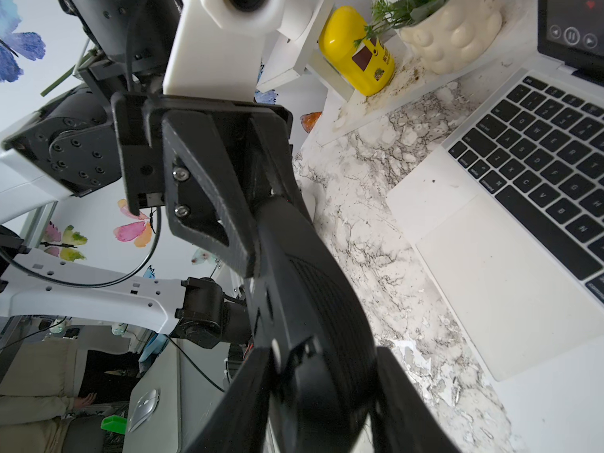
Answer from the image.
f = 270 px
Input: Tell me how much farther the gripper must advance to line up with the cream plant pot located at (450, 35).
Options: 46.7 cm | 121.6 cm | 28.9 cm | 75.3 cm
Output: 28.9 cm
Input: I need the distance from the fingertips to the black oval mouse.
Output: 3.3 cm
Input: how much do i slide the jaws over and up or down so they're lined up on the cream plant pot
Options: right: 15.1 cm, then down: 12.2 cm | left: 15.1 cm, then up: 12.2 cm | left: 15.1 cm, then down: 12.2 cm | right: 15.1 cm, then up: 12.2 cm
Output: right: 15.1 cm, then up: 12.2 cm
